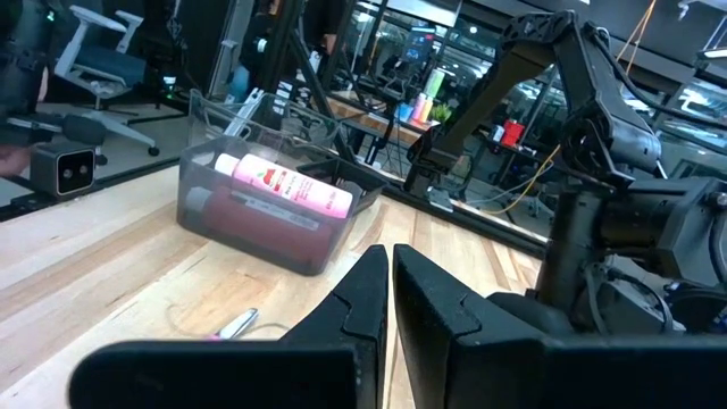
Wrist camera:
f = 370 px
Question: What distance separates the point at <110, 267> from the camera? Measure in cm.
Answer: 32 cm

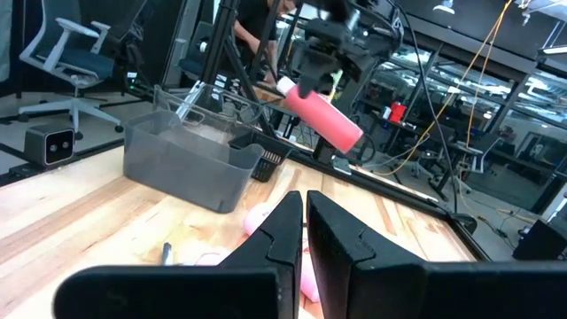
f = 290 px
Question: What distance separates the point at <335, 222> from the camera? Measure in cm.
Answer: 8 cm

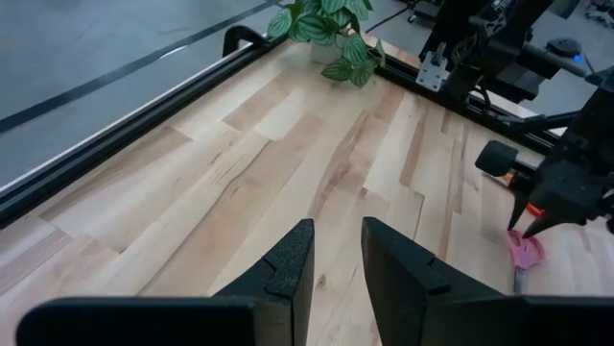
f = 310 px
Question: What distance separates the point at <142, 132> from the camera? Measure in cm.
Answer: 38 cm

